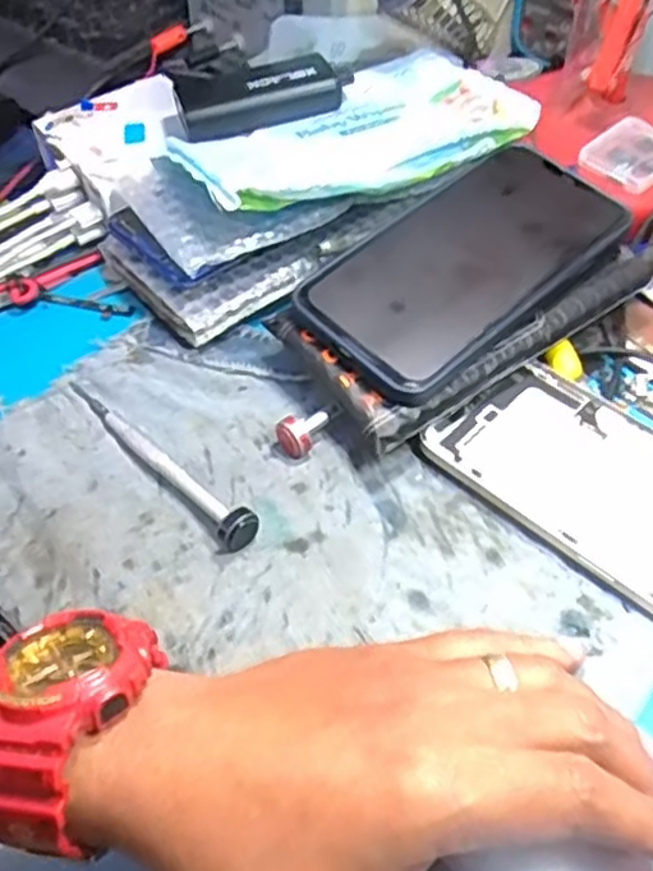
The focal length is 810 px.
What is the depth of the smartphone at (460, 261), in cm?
37.5
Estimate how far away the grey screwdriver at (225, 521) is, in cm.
34.9
